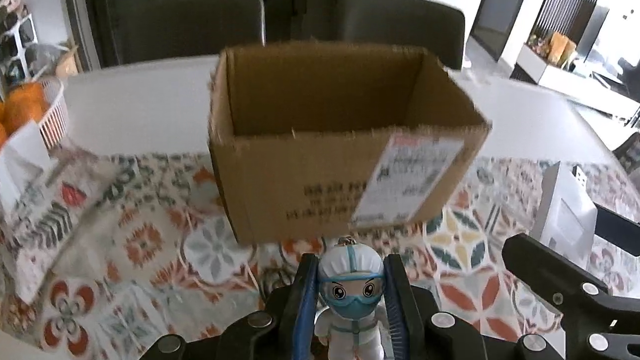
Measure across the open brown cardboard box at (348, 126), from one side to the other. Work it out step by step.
Physical span: about 20.7 cm
Edges: (341, 43), (358, 230)
Apparent span = sqrt((358 - 341)^2 + (230 - 43)^2) = 188 px
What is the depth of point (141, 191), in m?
0.33
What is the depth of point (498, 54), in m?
2.79
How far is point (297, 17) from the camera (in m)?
1.50
